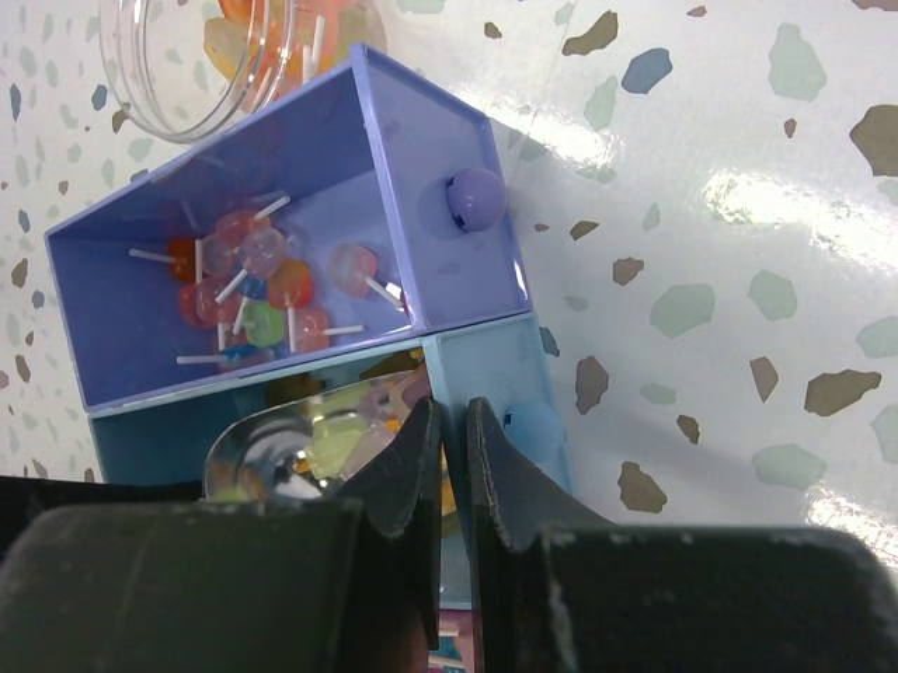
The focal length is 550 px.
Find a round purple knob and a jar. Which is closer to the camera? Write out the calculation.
Round purple knob: pixel (474, 192), depth ≈ 15.9 cm
Jar: pixel (191, 66), depth ≈ 26.8 cm
Comparison: 15.9 < 26.8
Answer: round purple knob
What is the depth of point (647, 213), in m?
0.180
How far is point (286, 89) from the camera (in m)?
0.194
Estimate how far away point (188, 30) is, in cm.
26.6
